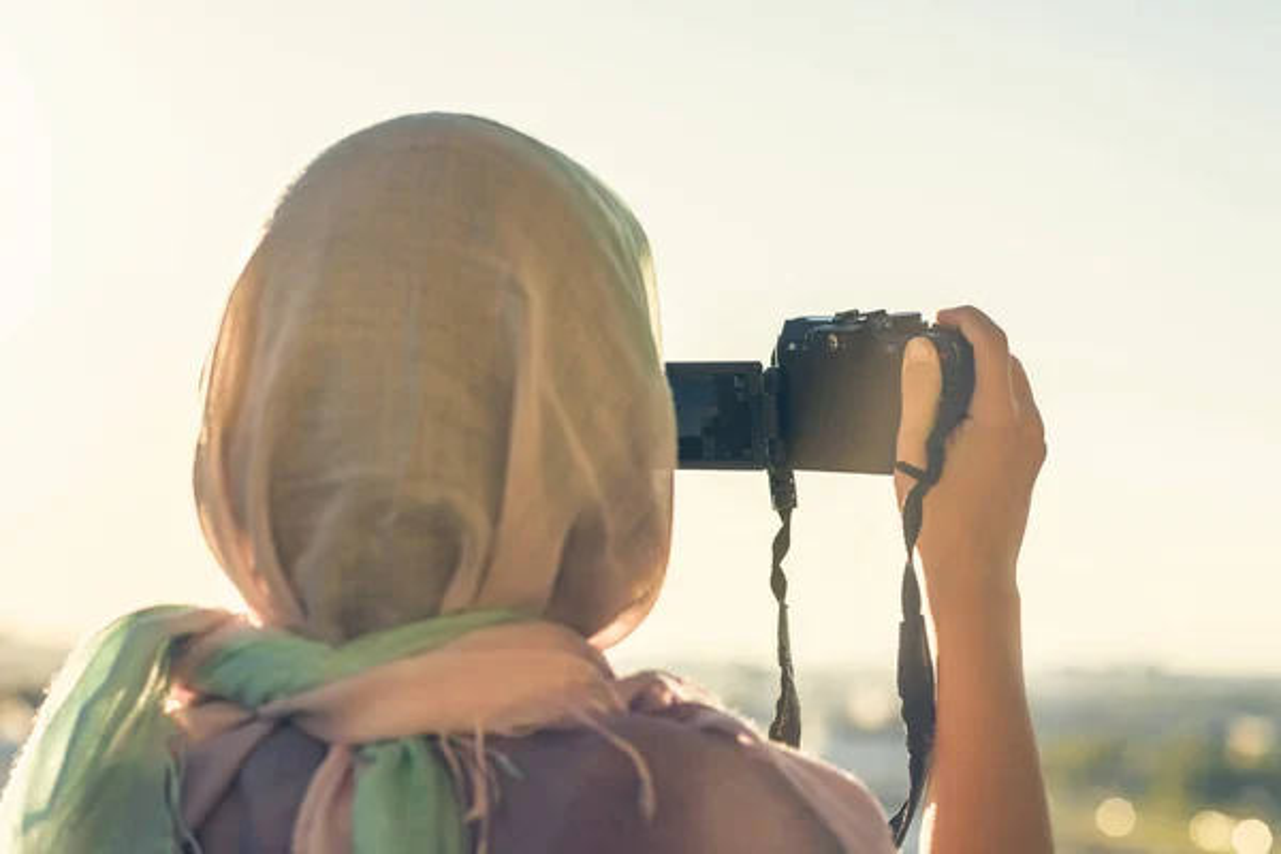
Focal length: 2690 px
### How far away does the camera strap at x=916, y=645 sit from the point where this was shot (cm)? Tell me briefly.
150 cm.

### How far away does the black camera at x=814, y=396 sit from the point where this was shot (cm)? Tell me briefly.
159 cm.

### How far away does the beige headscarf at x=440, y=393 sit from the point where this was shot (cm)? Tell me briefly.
126 cm.

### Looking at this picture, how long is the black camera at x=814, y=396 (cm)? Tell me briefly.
Roughly 18 cm.

